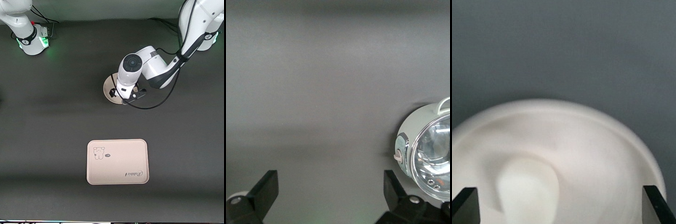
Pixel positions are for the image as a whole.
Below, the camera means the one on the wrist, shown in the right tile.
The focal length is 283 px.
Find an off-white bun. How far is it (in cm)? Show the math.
Pixel: (525, 197)
Opposite edges: (501, 204), (559, 189)
Size in the image = √((559 − 501)² + (204 − 189)²) = 60 px
Physical size ≈ 5.3 cm
Distance from the camera = focal length × physical size / size in the image = 283 × 5.3 / 60 = 25.0 cm
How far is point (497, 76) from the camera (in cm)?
22.8
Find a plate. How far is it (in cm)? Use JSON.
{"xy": [599, 131], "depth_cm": 23.1}
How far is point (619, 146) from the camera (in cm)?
23.6
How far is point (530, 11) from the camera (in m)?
0.21
